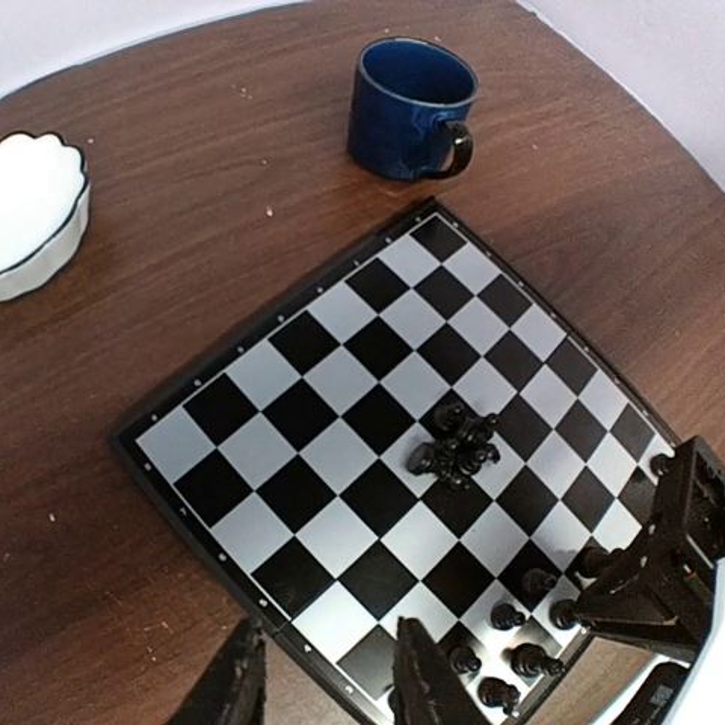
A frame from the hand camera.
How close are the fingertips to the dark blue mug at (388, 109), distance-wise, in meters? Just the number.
0.326

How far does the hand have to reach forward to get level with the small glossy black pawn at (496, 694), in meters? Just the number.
0.074

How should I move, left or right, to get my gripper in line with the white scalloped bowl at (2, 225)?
left

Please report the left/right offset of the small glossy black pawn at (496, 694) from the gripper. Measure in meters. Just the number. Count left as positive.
-0.089

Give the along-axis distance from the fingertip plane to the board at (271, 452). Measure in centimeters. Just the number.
16.9

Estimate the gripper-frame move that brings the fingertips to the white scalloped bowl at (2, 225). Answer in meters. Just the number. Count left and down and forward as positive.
0.249, -0.059, 0.274

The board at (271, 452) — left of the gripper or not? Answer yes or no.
yes

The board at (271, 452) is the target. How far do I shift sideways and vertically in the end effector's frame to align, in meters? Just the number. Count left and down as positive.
0.033, 0.063

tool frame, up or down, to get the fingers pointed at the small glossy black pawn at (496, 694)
down

